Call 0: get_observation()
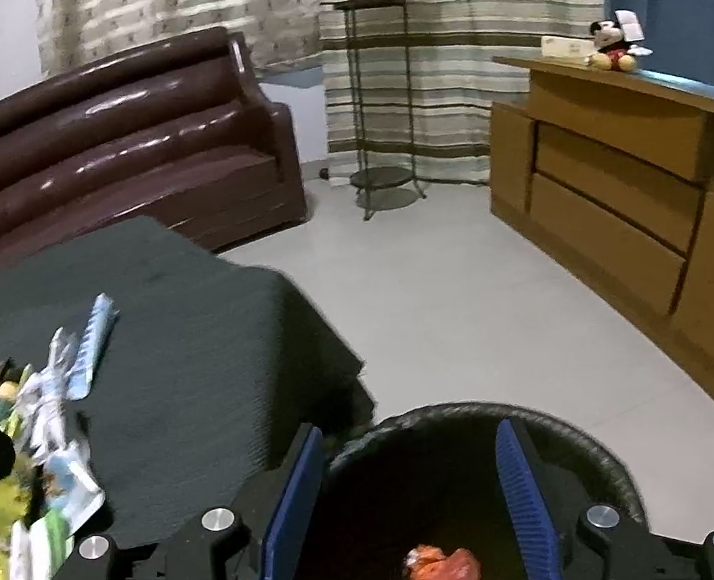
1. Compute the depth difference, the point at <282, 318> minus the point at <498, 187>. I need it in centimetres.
Approximately -135.9 cm
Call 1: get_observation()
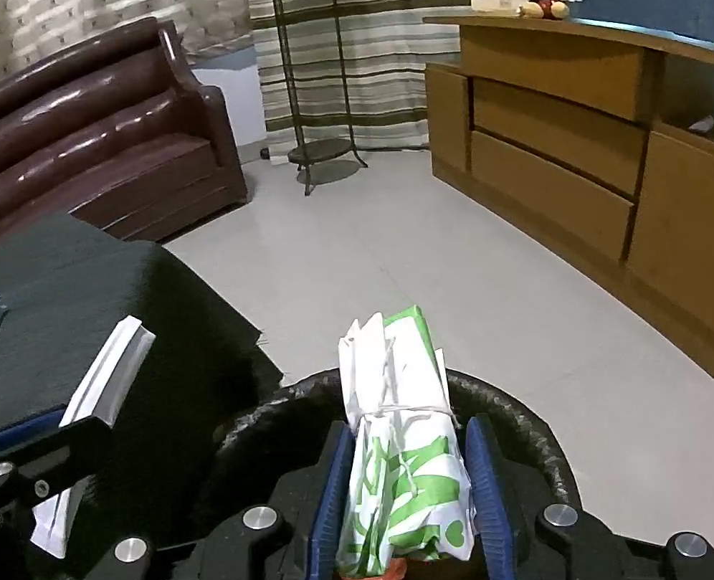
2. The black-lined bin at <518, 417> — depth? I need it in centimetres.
Approximately 23.7 cm
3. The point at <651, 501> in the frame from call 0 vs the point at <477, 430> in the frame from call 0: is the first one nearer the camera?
No
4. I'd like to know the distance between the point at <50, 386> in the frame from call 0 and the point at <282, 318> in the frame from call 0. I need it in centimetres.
Approximately 17.1 cm
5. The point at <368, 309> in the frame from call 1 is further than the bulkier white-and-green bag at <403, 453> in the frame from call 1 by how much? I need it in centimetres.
Approximately 105.8 cm
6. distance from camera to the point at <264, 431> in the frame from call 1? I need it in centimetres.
Approximately 30.1 cm
